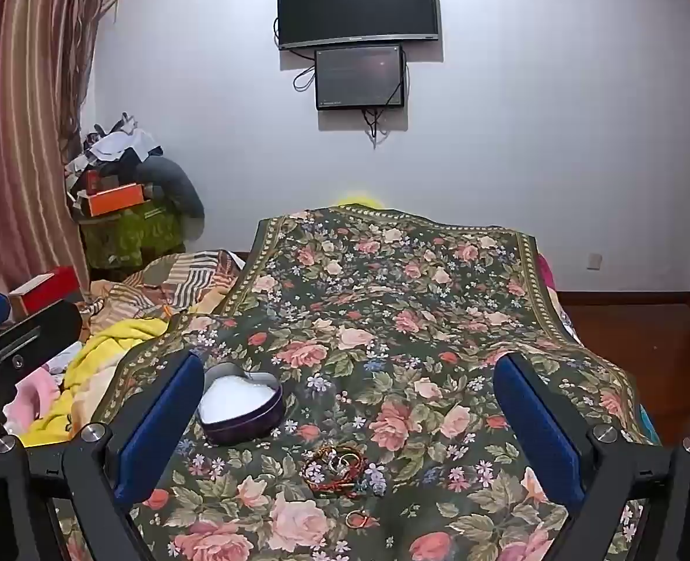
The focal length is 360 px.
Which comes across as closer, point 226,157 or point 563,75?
point 563,75

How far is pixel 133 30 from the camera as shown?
148.3 cm

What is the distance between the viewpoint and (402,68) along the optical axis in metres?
1.335

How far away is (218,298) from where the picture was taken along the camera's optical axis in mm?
802

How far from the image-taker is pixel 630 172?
51.92 inches

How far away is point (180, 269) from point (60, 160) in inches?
44.32

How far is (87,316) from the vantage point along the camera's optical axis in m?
0.834

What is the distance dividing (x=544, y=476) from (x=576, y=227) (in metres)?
1.833

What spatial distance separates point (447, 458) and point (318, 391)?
0.168 meters

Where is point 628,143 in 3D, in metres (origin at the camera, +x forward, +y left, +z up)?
(1.262, -1.399, 0.643)

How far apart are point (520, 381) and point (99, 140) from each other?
200.3cm

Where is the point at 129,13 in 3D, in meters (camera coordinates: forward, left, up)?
(1.442, 1.329, 1.601)

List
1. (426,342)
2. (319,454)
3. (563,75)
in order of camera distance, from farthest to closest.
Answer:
1. (563,75)
2. (426,342)
3. (319,454)

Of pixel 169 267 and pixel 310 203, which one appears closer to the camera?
pixel 169 267

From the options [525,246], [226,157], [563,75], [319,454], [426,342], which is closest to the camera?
[319,454]

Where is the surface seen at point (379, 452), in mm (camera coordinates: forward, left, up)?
(329, -34, -172)

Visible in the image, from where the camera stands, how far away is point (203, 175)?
178.2 centimetres

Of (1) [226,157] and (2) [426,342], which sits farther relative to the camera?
(1) [226,157]

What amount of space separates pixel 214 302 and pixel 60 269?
0.841m

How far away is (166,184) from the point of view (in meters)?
1.608

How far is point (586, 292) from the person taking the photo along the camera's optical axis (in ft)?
5.326

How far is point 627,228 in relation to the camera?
1436mm

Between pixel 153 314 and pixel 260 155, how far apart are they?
3.448 ft
